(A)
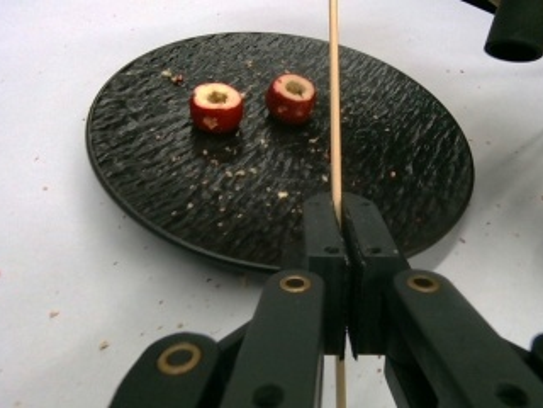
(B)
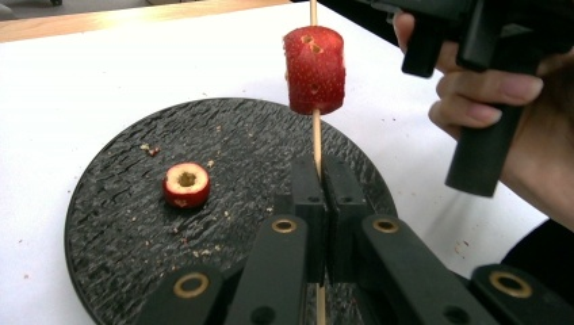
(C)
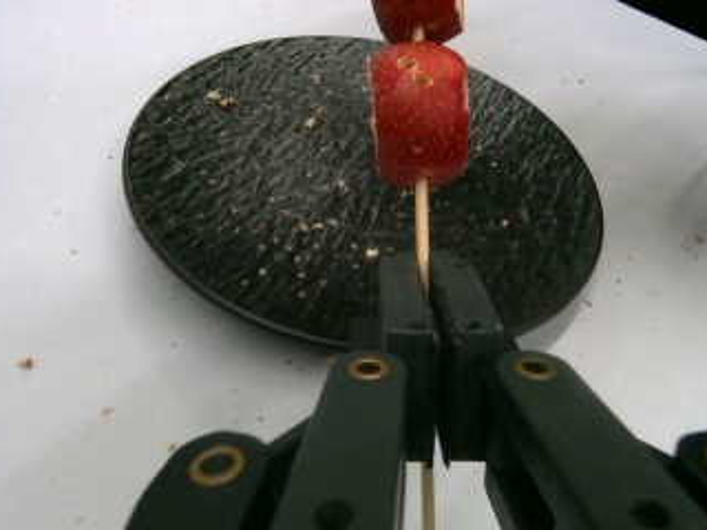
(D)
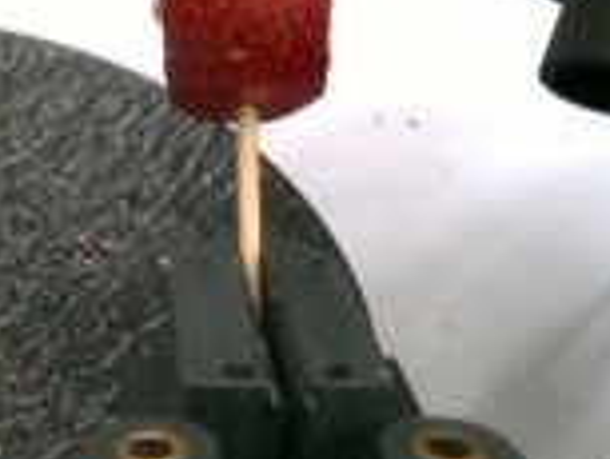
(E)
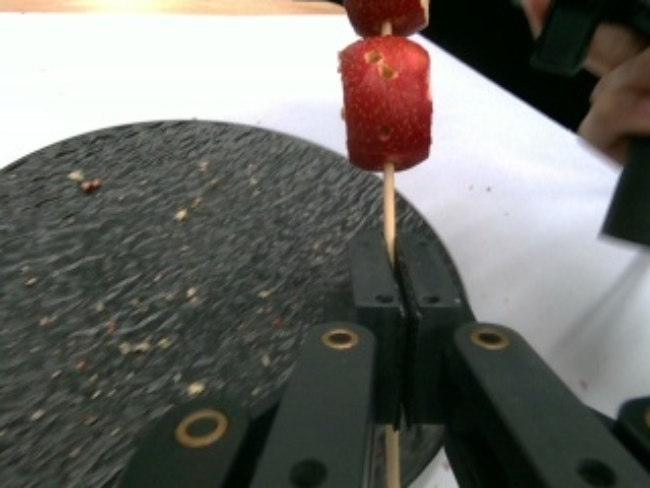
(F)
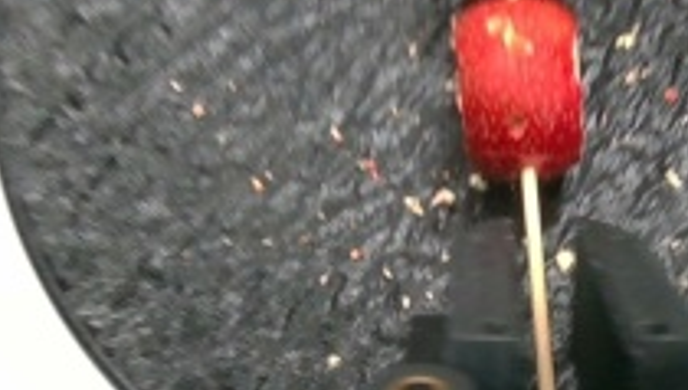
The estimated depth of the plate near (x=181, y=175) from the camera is 13 centimetres.
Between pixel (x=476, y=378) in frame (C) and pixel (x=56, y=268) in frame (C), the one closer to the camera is pixel (x=476, y=378) in frame (C).
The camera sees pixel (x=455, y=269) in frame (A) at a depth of 17 centimetres.
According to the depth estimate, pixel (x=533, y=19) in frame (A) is 14 centimetres from the camera.
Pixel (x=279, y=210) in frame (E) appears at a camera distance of 23 centimetres.
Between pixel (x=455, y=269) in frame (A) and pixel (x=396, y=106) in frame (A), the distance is 12 centimetres.
